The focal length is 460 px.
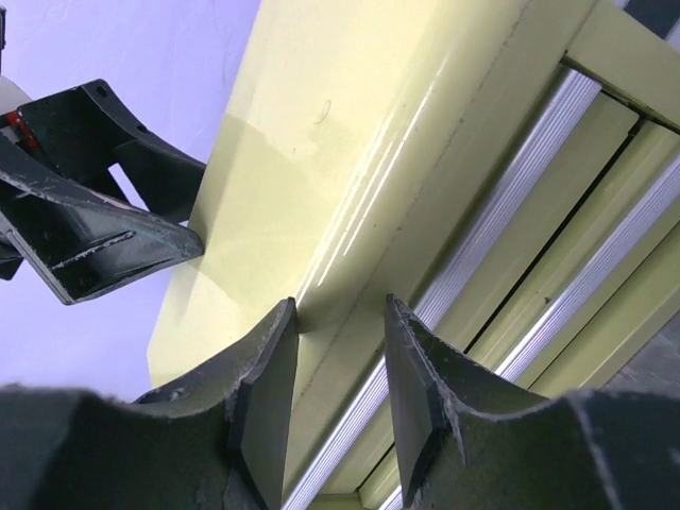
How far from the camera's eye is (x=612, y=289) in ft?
0.657

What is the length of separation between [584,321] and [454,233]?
3.83 inches

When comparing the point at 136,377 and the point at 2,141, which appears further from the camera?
the point at 136,377

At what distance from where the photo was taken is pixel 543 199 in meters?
0.164

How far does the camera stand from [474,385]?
78mm

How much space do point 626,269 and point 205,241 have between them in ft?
0.659

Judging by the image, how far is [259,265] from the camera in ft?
0.611

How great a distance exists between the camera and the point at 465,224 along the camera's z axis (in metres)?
0.153

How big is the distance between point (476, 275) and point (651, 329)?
0.109 m

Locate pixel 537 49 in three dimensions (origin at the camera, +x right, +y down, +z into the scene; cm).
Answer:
(5.2, -5.4, 12.0)

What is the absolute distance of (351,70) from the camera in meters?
0.145

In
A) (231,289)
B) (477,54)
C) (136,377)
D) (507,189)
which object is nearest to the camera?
(477,54)

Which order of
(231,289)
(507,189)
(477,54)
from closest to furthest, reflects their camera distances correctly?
(477,54)
(507,189)
(231,289)

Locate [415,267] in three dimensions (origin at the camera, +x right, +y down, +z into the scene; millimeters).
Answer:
(25, 4, 151)

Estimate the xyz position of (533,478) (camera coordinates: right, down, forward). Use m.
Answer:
(0.018, 0.020, 0.041)

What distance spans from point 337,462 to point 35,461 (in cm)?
19.8

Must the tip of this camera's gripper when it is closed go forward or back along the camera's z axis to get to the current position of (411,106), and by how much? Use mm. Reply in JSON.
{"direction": "back", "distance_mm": 27}

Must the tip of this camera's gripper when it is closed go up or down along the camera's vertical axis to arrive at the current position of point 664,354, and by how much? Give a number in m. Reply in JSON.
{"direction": "down", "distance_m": 0.030}

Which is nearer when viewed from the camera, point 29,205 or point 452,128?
point 452,128

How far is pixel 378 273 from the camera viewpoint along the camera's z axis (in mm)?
147

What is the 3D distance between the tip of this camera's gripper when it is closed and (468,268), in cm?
4.9

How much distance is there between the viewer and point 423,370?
87mm

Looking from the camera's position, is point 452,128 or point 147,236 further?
point 147,236

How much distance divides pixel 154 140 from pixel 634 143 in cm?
26.4

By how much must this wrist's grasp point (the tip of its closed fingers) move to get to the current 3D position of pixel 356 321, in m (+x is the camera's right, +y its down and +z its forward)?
(0.005, 0.005, 0.006)

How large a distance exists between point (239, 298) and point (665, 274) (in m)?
0.193

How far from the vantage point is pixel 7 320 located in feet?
2.553
